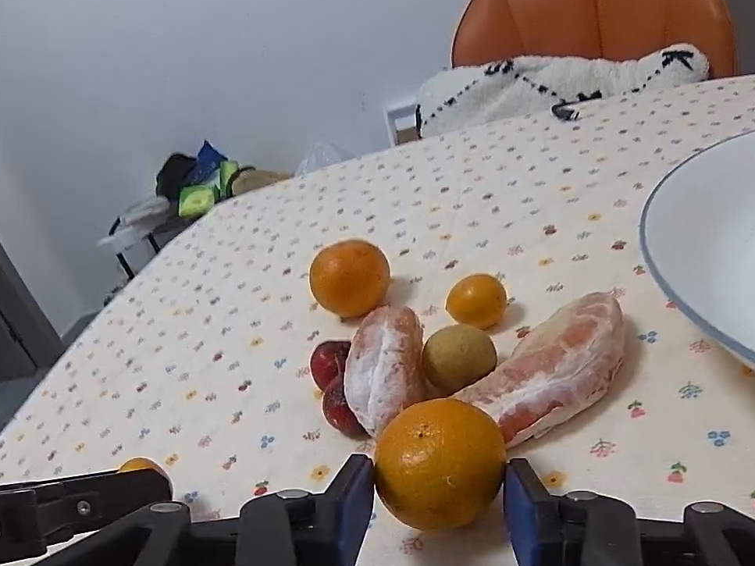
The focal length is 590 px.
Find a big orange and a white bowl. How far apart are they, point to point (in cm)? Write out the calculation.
Big orange: at (439, 464), depth ≈ 13.9 cm
White bowl: at (738, 283), depth ≈ 20.9 cm
Offset across the image ≈ 12.8 cm
Depth offset = 20.9 − 13.9 = 7.0 cm
Distance = √(offset across the image² + depth offset²) = √(12.8² + 7.0²) = 14.6 cm
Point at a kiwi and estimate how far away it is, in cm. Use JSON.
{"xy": [459, 358], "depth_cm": 21.4}
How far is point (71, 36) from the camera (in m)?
1.64
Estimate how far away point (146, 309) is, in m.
0.42
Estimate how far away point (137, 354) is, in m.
0.35
